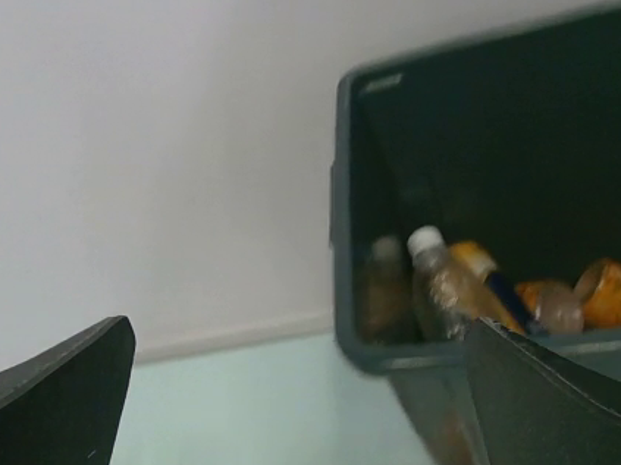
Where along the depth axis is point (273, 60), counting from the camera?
Around 485 mm.

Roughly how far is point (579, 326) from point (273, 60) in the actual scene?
Around 360 mm.

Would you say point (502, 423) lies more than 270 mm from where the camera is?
Nope.

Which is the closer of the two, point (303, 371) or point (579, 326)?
Point (579, 326).

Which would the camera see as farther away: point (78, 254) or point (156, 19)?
Point (78, 254).

